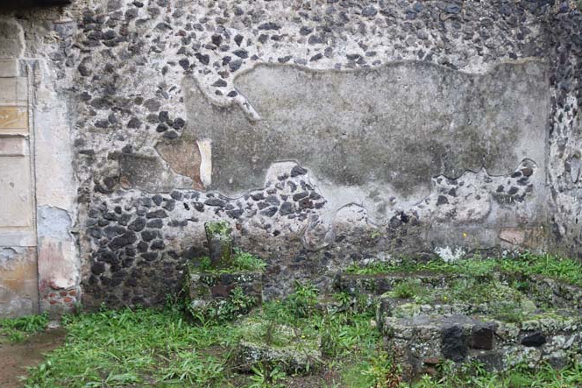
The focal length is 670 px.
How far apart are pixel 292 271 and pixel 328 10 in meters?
2.64

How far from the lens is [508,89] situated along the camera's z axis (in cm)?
707

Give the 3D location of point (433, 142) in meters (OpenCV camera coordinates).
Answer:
(1.50, -0.54, 6.99)

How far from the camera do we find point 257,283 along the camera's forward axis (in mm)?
6059

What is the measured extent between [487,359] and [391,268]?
2.38m

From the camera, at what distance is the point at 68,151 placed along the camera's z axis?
6341mm

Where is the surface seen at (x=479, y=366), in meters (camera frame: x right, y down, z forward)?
(1.32, 1.21, 4.55)

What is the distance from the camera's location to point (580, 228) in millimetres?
6485

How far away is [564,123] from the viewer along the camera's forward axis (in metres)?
6.78

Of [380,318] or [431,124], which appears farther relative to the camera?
[431,124]

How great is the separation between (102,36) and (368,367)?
3893mm

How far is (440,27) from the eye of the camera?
6.92 metres

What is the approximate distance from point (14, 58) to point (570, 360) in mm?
5336

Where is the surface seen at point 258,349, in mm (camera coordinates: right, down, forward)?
(-239, 1138, 4838)

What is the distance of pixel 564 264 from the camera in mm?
6524

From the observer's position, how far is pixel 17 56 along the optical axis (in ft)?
20.5

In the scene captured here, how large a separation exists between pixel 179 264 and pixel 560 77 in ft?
14.3

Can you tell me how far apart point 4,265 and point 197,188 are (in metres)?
1.89

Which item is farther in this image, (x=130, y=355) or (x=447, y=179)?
(x=447, y=179)

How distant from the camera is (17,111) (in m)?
6.23

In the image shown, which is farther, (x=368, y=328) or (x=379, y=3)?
(x=379, y=3)
